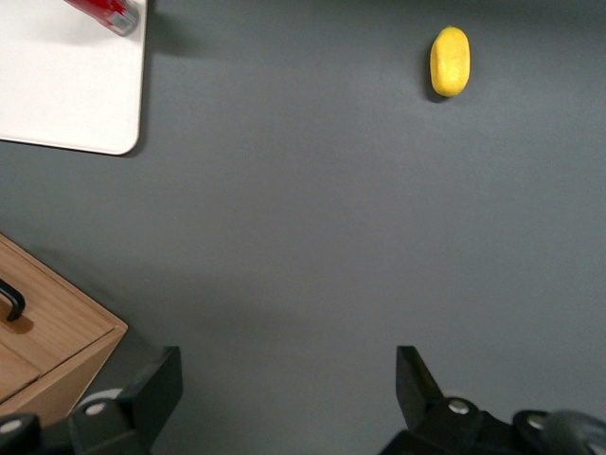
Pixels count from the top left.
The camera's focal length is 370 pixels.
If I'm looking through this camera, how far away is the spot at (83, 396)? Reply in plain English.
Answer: The z-distance from the camera to the spot at (83, 396) is 60.1 centimetres.
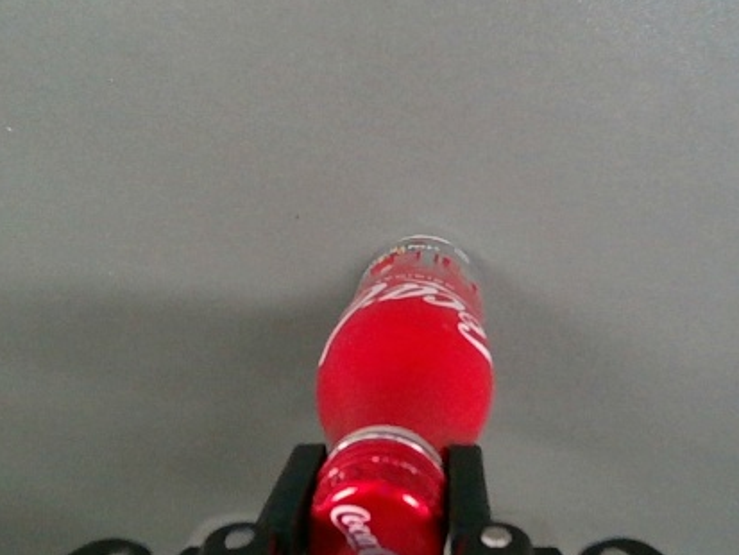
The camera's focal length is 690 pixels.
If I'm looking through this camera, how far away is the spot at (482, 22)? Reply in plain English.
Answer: The z-distance from the camera to the spot at (482, 22) is 27.6 centimetres.
